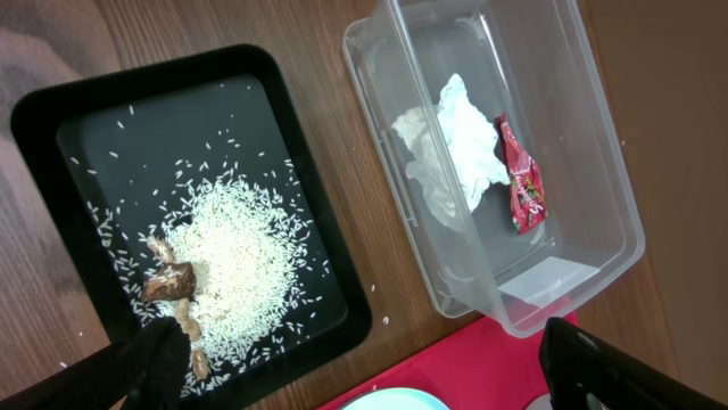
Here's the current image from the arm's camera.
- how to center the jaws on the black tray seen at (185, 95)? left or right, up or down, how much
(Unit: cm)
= left: 15.4; up: 1.9
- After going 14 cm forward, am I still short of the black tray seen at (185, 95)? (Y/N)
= Y
